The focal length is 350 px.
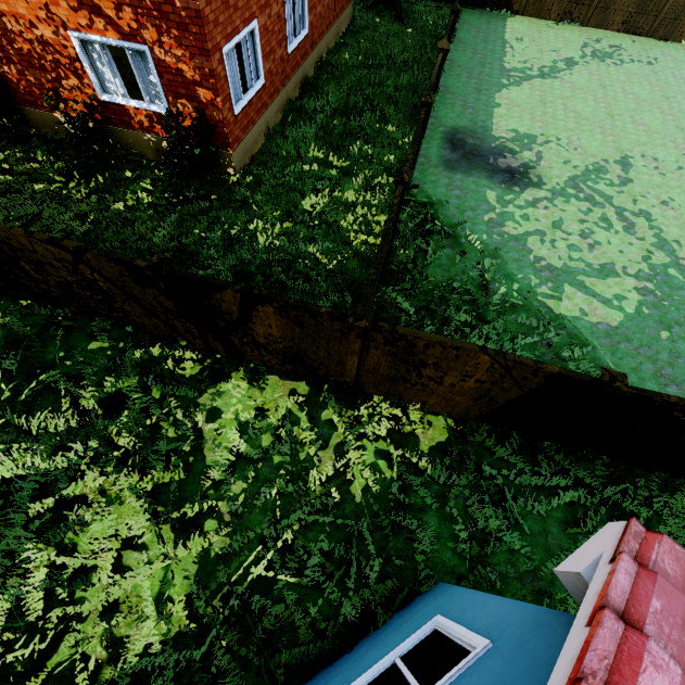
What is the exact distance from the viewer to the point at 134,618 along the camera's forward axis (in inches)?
195

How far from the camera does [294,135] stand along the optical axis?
11.2 metres

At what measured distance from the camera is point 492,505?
5.89 meters

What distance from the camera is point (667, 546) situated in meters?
2.26

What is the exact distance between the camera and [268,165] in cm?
1041

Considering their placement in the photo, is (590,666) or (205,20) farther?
(205,20)

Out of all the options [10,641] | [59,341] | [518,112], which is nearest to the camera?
[10,641]

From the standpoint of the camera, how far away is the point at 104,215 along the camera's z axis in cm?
892

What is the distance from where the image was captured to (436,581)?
5287 millimetres

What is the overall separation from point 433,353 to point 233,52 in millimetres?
8829

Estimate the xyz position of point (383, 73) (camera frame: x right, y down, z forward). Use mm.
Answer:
(1639, -10696, 13867)

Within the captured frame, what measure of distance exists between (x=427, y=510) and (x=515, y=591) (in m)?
1.65

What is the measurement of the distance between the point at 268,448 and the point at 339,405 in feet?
4.95

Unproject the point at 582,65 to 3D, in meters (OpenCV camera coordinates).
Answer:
(10.77, -12.42, 15.65)

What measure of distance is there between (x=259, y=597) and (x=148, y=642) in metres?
1.49

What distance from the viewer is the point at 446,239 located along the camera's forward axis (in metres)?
9.27

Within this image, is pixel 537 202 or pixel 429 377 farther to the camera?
pixel 537 202

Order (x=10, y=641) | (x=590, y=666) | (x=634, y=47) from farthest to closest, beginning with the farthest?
(x=634, y=47) > (x=10, y=641) > (x=590, y=666)

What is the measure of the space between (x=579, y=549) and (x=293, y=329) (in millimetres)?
4289

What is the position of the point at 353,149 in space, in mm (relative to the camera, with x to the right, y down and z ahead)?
(339, -6051, 10922)

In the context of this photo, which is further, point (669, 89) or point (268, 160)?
point (669, 89)

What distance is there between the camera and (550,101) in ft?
44.9

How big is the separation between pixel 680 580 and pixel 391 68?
17.1m
